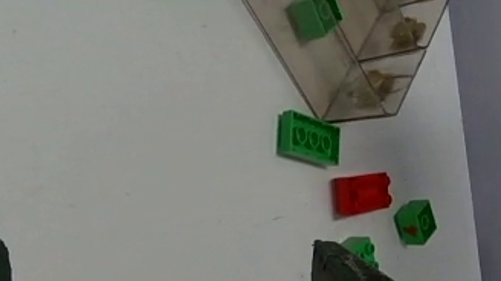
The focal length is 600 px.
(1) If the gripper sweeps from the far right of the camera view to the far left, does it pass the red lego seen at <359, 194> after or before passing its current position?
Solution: Before
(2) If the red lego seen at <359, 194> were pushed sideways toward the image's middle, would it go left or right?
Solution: Left
